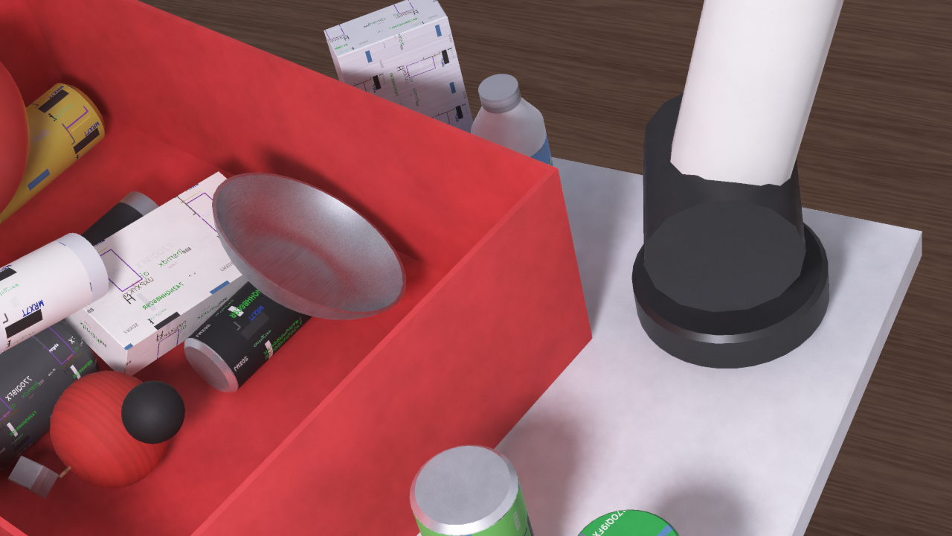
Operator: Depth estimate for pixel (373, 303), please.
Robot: Approximately 3.9 feet
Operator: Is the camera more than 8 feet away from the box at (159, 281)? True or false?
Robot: False
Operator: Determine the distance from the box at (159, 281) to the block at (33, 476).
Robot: Approximately 0.6 feet
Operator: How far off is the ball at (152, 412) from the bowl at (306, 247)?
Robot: Approximately 0.7 feet
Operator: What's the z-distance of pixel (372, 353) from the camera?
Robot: Approximately 3.3 feet
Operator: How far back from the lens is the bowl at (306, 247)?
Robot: Approximately 4.1 feet
